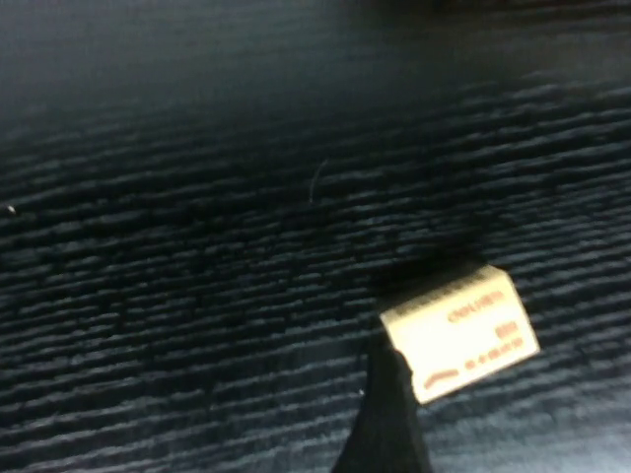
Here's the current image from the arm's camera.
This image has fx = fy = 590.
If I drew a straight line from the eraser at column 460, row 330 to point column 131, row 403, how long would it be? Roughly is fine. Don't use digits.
nine centimetres

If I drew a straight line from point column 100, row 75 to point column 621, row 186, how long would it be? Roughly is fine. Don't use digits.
fourteen centimetres

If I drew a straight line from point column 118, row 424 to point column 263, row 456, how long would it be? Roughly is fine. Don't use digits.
four centimetres

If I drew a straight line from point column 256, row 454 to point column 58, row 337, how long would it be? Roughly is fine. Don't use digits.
six centimetres

